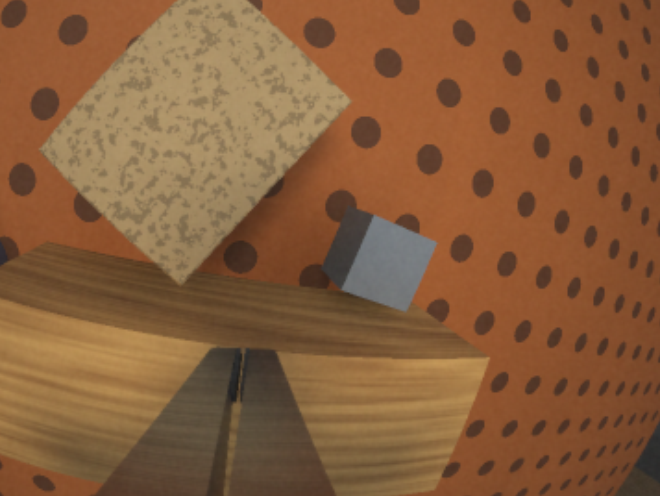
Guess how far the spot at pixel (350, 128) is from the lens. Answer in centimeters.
16.8 centimetres.
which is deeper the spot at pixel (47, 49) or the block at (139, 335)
The spot at pixel (47, 49).
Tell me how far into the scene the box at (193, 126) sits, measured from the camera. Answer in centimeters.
10.9 centimetres.
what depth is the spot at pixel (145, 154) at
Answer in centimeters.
10.7 centimetres.
